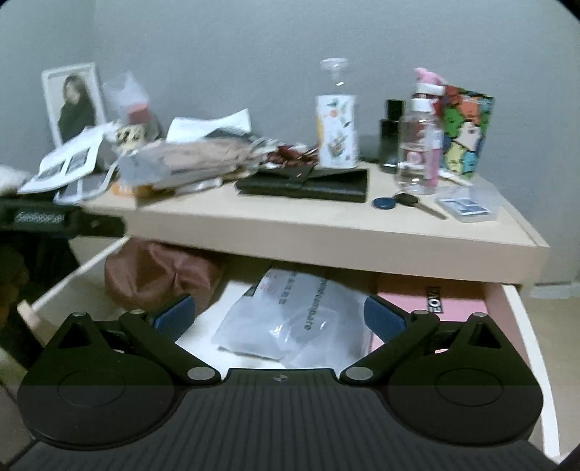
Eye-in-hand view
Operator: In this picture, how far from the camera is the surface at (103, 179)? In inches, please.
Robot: 19.3
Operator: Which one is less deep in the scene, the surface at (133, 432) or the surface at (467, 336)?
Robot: surface at (133, 432)
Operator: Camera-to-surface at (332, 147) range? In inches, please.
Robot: 14.8
